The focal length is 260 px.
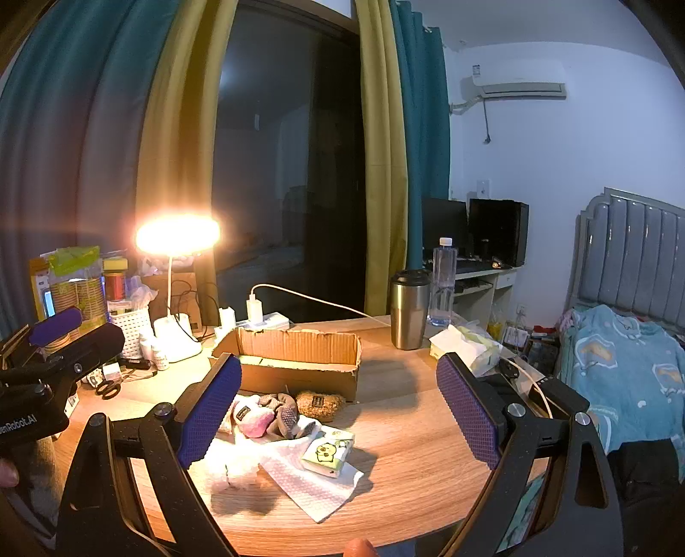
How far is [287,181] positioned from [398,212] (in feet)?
1.65

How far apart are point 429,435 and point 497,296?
173.0cm

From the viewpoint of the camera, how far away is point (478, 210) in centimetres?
169.4

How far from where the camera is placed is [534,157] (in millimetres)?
1453

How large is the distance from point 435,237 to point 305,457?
1.54m

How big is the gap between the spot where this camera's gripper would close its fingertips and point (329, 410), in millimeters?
270

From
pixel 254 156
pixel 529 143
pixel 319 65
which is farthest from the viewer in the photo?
pixel 529 143

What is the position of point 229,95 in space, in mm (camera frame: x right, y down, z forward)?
(-455, -769, 836)

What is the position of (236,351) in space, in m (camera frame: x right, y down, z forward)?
(-0.216, 0.151, 0.515)

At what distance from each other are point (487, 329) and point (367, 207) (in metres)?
1.36

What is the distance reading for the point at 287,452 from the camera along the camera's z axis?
0.27 meters

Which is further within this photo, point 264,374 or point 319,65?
point 319,65

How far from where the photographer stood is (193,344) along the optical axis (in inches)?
21.07

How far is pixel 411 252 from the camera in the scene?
1.20 m

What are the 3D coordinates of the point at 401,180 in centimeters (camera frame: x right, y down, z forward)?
(28.3, -44.6, 110.0)

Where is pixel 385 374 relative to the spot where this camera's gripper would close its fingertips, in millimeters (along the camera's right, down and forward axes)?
(88, 144, 348)

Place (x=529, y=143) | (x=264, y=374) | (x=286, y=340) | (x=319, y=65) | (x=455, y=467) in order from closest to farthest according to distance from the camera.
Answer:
(x=455, y=467) → (x=264, y=374) → (x=286, y=340) → (x=319, y=65) → (x=529, y=143)

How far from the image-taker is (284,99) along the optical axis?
99.8cm

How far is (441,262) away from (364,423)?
1.439 ft

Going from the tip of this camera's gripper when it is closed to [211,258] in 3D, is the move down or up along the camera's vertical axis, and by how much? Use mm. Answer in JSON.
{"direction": "up", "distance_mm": 99}

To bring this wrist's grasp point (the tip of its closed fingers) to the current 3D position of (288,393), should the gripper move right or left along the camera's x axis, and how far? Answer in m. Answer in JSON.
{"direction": "left", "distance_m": 0.085}

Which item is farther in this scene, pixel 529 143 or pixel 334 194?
pixel 529 143

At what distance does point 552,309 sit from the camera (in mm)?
1539

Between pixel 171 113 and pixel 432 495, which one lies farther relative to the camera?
pixel 171 113

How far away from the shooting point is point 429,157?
151.3 centimetres

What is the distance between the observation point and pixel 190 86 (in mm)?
553

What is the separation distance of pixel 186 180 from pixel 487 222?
181.2 cm
